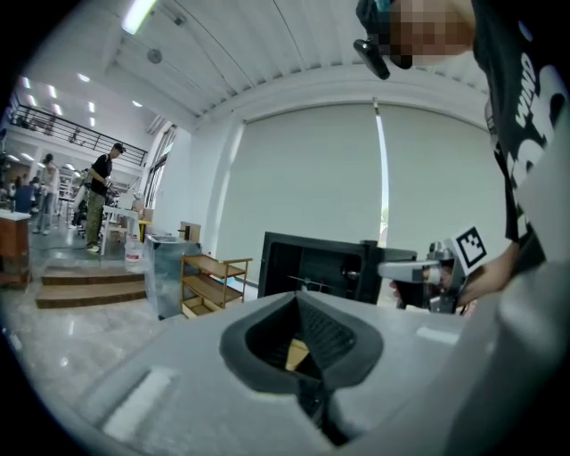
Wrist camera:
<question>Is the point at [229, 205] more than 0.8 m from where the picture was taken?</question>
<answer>Yes.</answer>
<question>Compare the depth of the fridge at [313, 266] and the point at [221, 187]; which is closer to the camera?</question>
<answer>The fridge at [313, 266].</answer>
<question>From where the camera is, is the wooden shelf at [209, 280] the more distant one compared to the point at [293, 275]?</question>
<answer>Yes.</answer>
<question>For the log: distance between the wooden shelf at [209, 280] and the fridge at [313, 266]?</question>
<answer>1.12 m.</answer>
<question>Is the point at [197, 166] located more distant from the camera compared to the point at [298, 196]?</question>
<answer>Yes.</answer>
